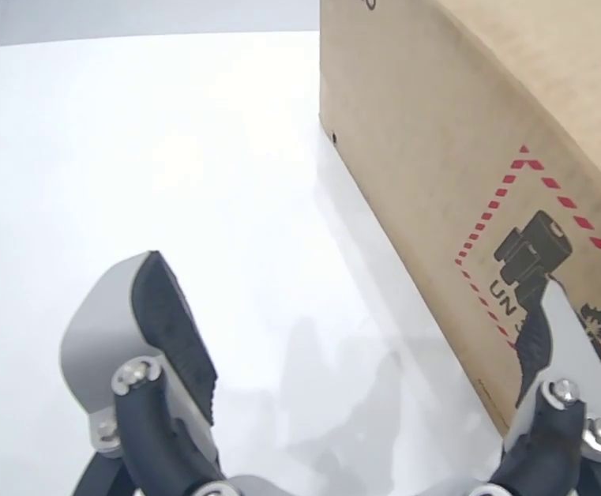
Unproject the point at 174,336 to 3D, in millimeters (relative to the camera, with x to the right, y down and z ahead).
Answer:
(-33, 24, 103)

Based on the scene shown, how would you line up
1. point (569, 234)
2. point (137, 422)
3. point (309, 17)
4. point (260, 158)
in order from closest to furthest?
point (137, 422)
point (569, 234)
point (260, 158)
point (309, 17)

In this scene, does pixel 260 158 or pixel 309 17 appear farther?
pixel 309 17

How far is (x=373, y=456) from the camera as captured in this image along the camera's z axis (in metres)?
0.201

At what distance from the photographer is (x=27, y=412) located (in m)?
0.224

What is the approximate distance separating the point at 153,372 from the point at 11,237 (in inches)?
10.61

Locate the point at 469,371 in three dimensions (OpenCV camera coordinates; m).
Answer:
(0.103, 0.076, 0.217)

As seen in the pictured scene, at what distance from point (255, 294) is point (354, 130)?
0.425 feet

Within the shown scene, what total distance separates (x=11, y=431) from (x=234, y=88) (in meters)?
0.305

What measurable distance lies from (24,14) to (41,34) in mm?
179

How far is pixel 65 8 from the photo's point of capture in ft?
5.080

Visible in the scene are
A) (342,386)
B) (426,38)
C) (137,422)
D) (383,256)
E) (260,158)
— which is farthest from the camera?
(260,158)

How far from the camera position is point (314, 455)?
0.670 ft

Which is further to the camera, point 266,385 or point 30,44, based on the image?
point 30,44

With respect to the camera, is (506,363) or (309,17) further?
(309,17)

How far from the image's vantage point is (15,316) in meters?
0.255

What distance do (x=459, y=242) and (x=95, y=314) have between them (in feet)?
0.514

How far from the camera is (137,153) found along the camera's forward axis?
1.062 ft

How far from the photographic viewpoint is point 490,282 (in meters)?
0.167

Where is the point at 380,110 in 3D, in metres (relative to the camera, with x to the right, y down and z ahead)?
(0.045, -0.078, 0.211)

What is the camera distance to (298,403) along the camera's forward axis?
219 millimetres

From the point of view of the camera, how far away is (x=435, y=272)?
0.715 ft

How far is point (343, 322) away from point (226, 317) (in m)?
0.075
